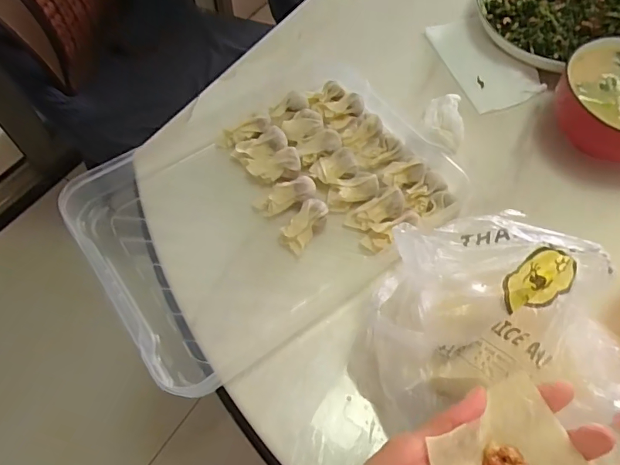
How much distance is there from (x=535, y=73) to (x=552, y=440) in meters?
0.398

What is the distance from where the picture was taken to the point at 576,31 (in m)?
0.507

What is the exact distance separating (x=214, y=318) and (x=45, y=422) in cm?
111.7

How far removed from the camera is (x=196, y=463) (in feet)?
3.642

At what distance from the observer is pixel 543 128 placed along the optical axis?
1.567 ft

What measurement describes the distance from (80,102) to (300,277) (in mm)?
666

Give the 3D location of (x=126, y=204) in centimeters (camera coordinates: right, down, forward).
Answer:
(-16.8, -2.5, 43.0)

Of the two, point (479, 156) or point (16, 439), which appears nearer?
point (479, 156)

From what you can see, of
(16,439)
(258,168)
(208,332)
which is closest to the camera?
(208,332)

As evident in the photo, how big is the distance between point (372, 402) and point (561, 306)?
148mm

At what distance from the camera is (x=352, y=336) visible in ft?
1.191

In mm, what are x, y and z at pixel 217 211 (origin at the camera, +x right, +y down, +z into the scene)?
(-83, -18, 420)

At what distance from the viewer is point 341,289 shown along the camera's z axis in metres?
0.389

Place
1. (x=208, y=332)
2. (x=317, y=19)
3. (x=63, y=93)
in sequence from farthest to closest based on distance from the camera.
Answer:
(x=63, y=93)
(x=317, y=19)
(x=208, y=332)

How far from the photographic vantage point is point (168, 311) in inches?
15.48

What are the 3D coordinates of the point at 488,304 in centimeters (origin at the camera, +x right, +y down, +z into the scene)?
(11.1, 4.5, 28.7)

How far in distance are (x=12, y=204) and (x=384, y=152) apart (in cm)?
127.6

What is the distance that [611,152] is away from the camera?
42.1 cm

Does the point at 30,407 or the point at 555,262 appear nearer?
the point at 555,262

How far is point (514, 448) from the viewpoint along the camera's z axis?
25.0 centimetres

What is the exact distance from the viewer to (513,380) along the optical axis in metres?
0.264

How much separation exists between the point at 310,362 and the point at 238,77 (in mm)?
306

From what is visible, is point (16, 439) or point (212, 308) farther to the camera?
point (16, 439)
